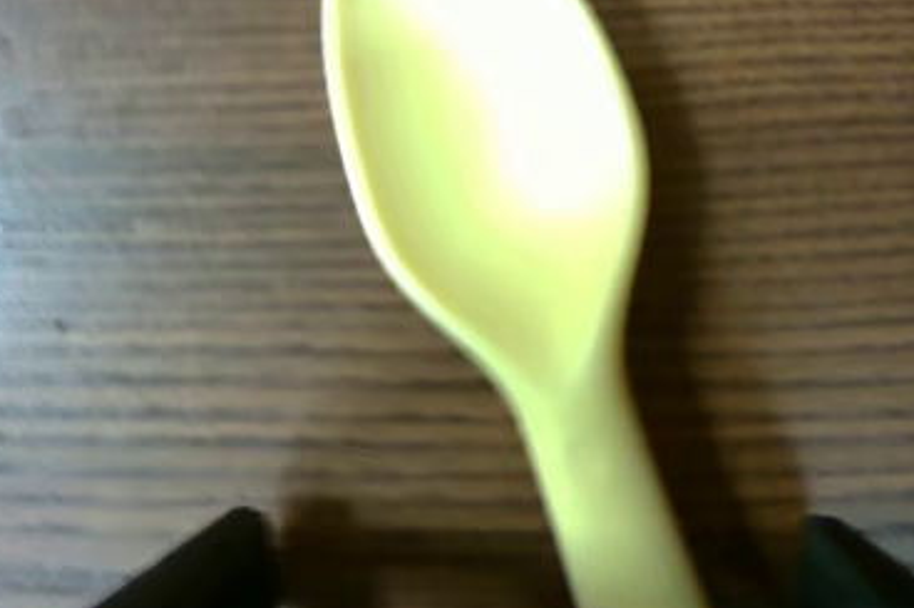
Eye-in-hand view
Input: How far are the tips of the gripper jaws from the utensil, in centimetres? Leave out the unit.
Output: 5.2
